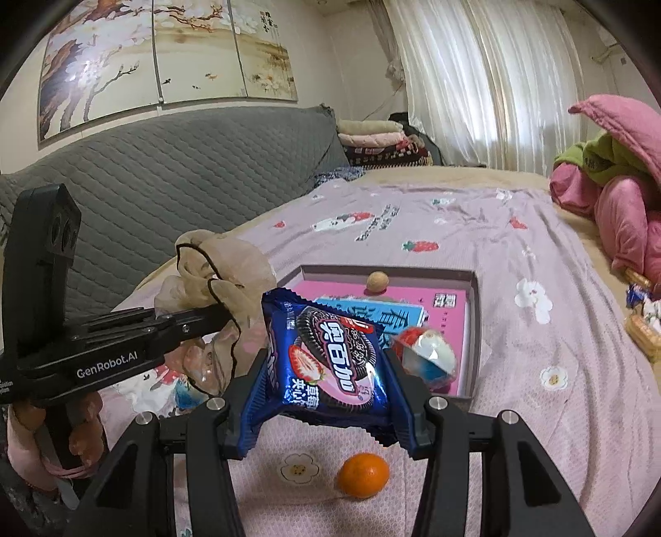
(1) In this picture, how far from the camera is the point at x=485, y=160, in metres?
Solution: 2.001
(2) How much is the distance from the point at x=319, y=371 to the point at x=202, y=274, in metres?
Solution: 0.101
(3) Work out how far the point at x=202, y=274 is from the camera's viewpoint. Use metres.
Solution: 0.145
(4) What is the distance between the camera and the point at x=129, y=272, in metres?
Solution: 0.607
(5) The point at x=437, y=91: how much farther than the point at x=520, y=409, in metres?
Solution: 1.654
